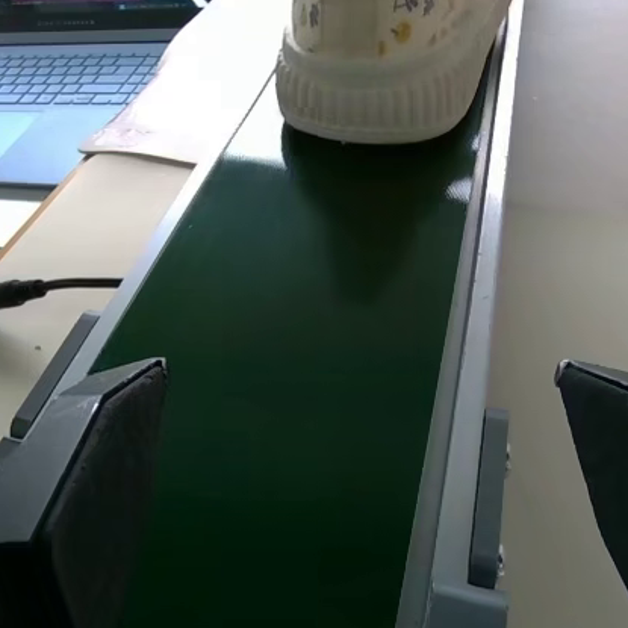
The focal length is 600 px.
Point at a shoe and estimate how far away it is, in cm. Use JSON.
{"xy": [380, 62], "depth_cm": 17.4}
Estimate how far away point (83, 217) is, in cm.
28.3
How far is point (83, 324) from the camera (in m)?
0.156
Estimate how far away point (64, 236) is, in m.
0.275
